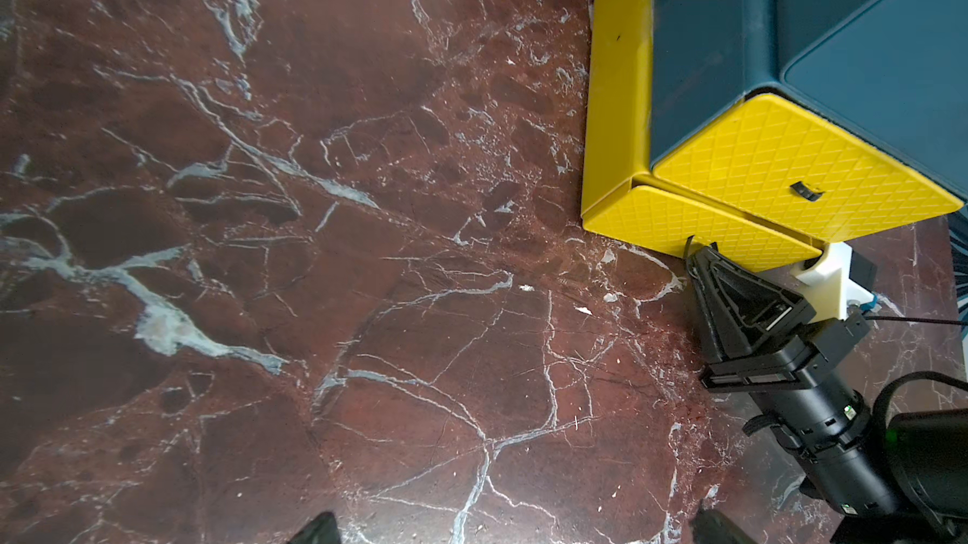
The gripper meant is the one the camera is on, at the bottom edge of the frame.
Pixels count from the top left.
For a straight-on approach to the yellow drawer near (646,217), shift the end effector 9 centimeters right and 3 centimeters up.
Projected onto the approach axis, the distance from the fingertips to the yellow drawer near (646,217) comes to 20 centimeters.
